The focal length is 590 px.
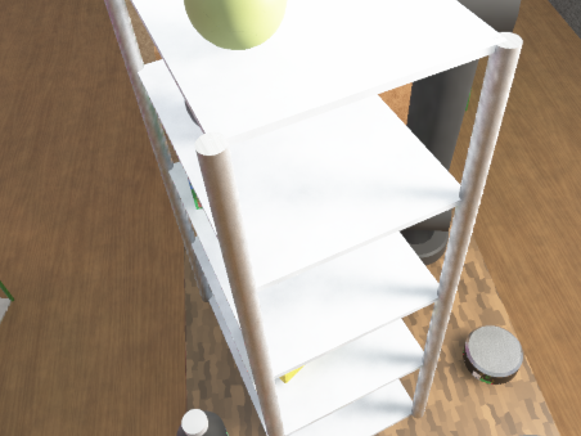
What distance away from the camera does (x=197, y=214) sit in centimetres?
71.7

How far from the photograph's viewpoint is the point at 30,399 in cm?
180.5

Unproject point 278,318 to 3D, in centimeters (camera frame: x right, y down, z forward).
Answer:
(-1.2, 10.3, 62.0)

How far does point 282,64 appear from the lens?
0.378 m

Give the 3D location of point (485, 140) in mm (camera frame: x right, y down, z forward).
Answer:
(149, -59, 440)

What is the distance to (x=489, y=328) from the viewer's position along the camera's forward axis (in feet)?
2.984

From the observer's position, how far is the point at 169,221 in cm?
220.2

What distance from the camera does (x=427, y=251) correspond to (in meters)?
1.008

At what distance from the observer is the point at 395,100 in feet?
4.252

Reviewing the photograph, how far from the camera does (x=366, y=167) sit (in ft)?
1.743

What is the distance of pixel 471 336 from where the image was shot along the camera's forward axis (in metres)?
0.904

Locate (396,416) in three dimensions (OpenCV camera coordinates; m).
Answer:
(0.155, 0.285, 0.865)
